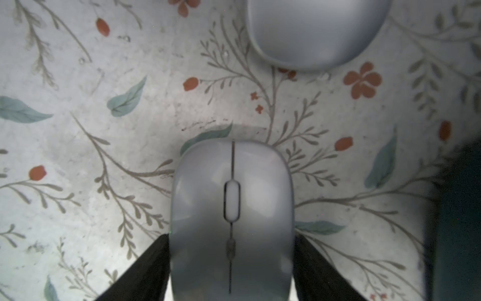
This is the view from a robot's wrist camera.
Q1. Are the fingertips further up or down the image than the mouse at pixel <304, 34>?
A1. Down

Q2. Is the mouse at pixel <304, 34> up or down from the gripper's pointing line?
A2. up

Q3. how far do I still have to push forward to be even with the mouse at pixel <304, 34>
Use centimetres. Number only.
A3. 1.9

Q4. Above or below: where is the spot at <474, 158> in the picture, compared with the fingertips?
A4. Above

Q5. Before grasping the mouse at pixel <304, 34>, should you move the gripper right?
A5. Yes

